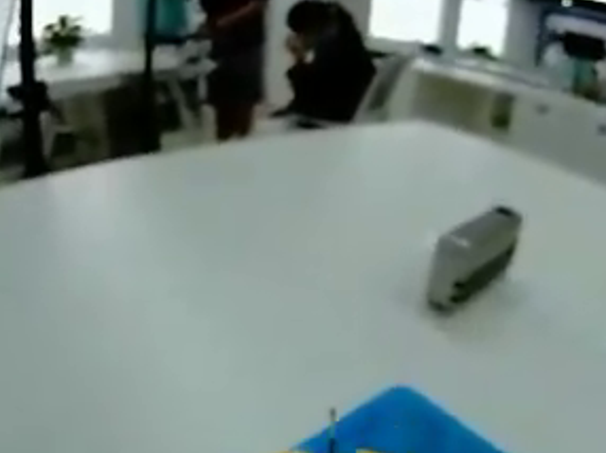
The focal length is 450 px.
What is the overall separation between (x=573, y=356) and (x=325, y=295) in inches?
8.75

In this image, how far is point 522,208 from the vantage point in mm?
594

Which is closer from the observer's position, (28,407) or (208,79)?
(28,407)

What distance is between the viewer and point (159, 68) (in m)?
1.807

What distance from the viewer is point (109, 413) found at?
9.69 inches

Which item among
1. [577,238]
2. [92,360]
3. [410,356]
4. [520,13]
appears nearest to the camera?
[92,360]

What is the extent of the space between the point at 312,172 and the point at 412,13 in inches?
199.46

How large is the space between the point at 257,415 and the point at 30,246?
0.323m

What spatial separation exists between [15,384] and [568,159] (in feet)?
8.536

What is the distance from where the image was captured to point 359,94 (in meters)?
1.785

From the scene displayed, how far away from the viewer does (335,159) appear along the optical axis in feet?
2.382

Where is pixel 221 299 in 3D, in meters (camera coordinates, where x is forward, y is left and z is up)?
(0.368, 0.069, -0.061)

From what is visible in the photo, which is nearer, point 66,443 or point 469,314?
point 66,443

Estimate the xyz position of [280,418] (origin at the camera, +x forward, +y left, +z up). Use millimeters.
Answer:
(259, 15, -118)

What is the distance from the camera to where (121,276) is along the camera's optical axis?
38.6 cm

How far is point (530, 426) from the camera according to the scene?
0.250m

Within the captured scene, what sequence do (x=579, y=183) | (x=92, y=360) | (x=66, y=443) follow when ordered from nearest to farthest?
1. (x=66, y=443)
2. (x=92, y=360)
3. (x=579, y=183)

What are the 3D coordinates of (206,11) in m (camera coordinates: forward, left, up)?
(2.060, 0.504, 1.095)

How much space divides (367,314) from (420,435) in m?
0.159

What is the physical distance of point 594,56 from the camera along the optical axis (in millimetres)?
3850

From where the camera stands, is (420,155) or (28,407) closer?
(28,407)

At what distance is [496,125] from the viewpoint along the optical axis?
325.0 cm

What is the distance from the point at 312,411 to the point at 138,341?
14.0cm
